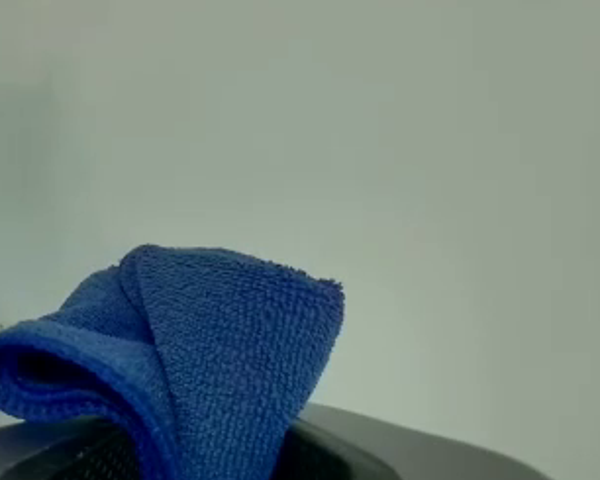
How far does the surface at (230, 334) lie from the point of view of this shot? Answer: 6cm
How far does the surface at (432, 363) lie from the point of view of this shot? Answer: 40cm
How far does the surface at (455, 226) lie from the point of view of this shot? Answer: 39cm
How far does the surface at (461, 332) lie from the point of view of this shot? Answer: 40cm
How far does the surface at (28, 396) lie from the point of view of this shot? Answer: 4cm
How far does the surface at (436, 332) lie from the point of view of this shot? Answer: 39cm
